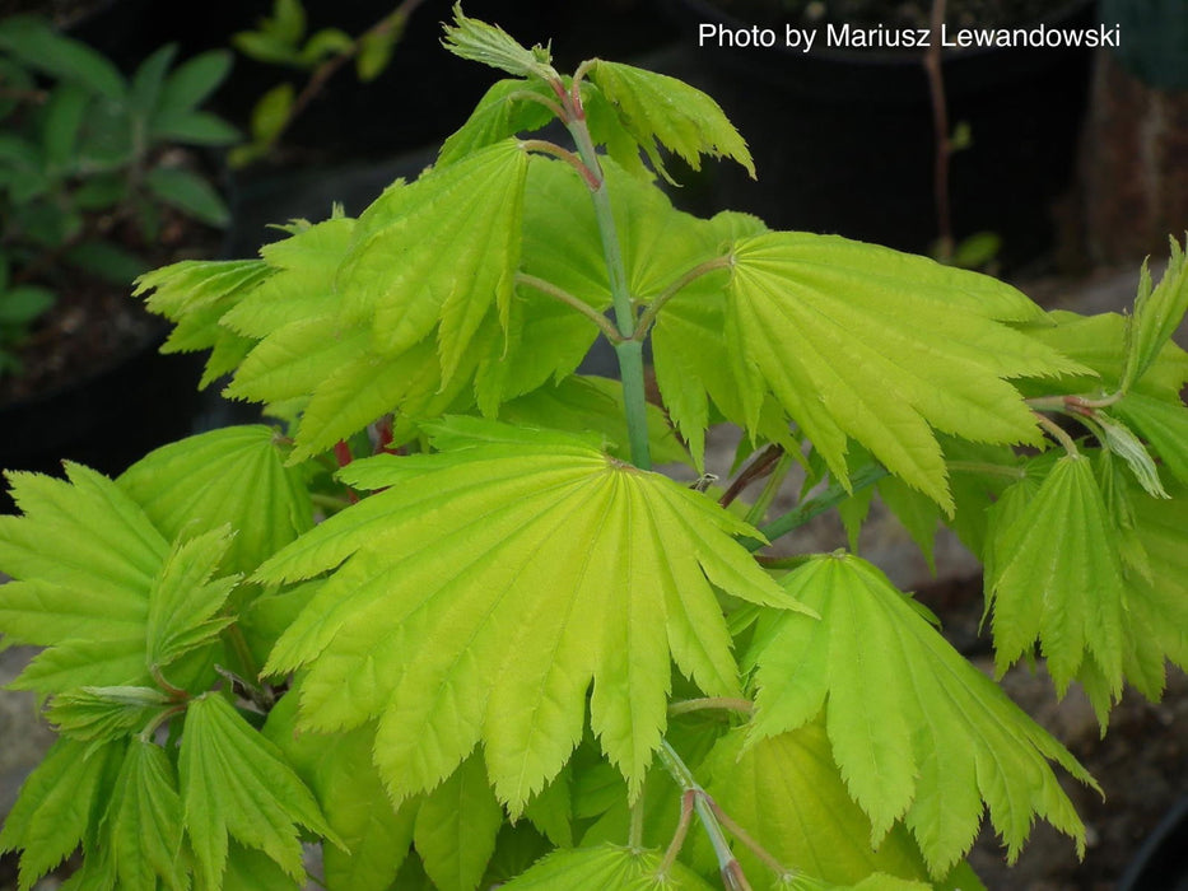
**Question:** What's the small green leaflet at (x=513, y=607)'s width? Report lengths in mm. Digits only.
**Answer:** 74

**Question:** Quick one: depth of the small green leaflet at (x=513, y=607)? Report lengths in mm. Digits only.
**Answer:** 287

